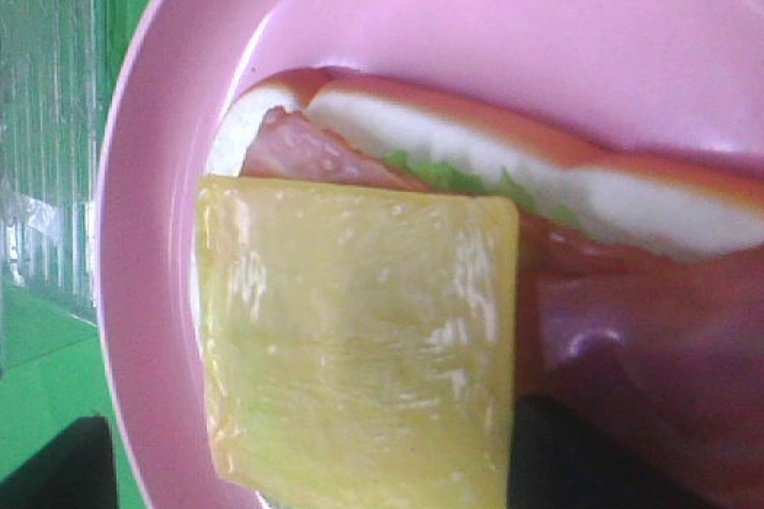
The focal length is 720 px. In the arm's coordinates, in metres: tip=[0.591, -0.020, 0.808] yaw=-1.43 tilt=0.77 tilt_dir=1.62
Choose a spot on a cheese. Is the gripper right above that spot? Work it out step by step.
Cheese: pixel (357, 370)
Where the gripper would land: (388, 405)
Error right in the image: about -0.007 m
Error up in the image: about 0.005 m
Image right, in the arm's axes = (cos(yaw), sin(yaw)) = (cos(-1.43), sin(-1.43)) = (0.140, -0.990)
Image up, in the arm's axes = (-sin(yaw), cos(yaw)) = (0.990, 0.140)
Move = error right * image right + error up * image up = -0.007 * (0.140, -0.990) + 0.005 * (0.990, 0.140) = (0.004, 0.008) m
Target = tip + move = (0.591, -0.020) + (0.004, 0.008) = (0.595, -0.012) m
Distance to move = sqrt(0.004^2 + 0.008^2) = 0.009 m
Lined up (within 0.02 m)? 0.009 < 0.02, so yes
